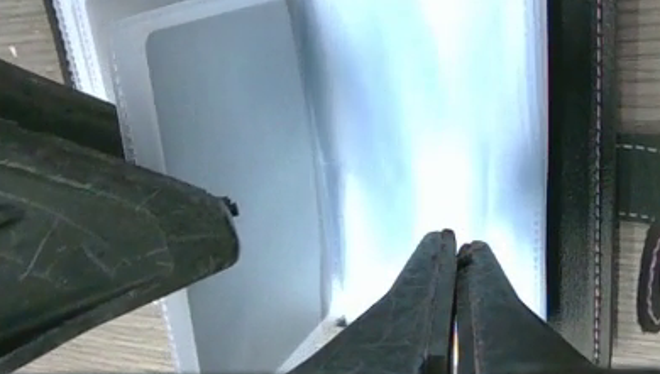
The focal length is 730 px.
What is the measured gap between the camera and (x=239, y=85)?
15.9 cm

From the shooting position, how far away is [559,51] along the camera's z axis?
14.5 cm

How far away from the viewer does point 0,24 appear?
0.239 m

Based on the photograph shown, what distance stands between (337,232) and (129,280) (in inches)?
2.75

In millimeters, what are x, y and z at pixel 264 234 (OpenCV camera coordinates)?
(-14, 11, 173)

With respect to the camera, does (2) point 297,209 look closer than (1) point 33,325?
No

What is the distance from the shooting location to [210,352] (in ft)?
0.534

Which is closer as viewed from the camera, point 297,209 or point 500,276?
point 500,276

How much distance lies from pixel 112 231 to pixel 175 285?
15 mm

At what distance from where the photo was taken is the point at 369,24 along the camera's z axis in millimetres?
168

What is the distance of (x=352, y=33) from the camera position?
0.171m

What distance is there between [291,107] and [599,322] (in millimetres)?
88

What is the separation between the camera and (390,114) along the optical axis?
17.3 centimetres

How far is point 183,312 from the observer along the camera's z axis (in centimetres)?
15.7

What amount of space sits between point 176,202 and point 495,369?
0.068 meters

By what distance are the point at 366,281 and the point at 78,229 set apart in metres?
0.085

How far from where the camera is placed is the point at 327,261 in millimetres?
194

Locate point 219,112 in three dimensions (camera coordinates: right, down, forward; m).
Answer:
(-0.021, -0.015, 0.155)

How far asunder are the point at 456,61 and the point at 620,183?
4.5 centimetres

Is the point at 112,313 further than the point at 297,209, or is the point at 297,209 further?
the point at 297,209

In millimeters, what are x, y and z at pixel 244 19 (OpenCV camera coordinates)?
(-17, -36, 162)
